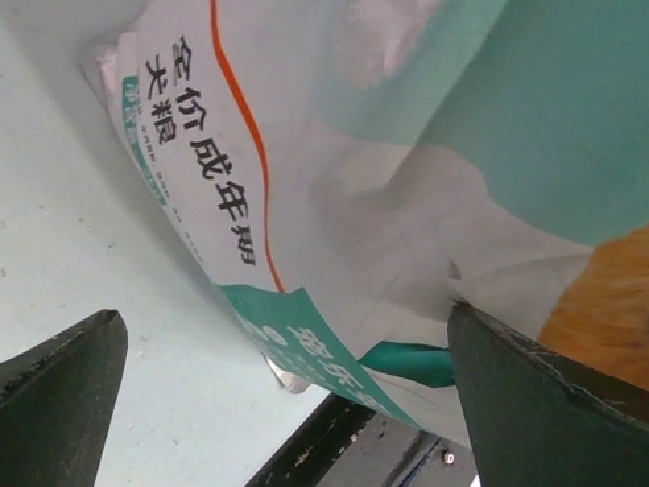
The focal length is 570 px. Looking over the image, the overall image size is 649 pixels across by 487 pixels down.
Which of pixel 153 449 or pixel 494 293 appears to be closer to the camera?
pixel 494 293

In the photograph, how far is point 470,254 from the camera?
0.142 metres

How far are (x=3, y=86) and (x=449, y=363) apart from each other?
208 mm

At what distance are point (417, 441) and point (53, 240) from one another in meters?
0.284

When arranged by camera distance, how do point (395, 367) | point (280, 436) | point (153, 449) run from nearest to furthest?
point (395, 367) < point (153, 449) < point (280, 436)

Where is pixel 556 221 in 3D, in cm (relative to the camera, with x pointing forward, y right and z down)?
(12.6, 5.0, -0.5)

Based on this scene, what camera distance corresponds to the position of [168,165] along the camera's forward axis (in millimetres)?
237

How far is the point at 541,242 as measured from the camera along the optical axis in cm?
13.0

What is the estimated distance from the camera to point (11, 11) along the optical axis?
9.27 inches

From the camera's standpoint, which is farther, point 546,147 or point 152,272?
point 152,272

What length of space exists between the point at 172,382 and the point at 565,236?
20.6 cm

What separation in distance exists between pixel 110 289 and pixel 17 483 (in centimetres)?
17.5

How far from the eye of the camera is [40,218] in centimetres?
23.6

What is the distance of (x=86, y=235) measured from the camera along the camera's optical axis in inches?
9.84

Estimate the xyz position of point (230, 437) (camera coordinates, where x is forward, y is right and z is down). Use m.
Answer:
(0.296, -0.050, 0.102)

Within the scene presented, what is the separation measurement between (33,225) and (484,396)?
196 millimetres

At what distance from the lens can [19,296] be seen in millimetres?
226

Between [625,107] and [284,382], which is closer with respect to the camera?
[625,107]

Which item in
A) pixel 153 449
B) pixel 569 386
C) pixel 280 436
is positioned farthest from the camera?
pixel 280 436

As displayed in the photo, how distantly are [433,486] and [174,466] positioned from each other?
21.6cm

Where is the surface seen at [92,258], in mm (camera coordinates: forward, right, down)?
(251, -105, 7)

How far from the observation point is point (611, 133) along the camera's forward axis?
0.112 meters

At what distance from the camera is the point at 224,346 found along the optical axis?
29.9 cm
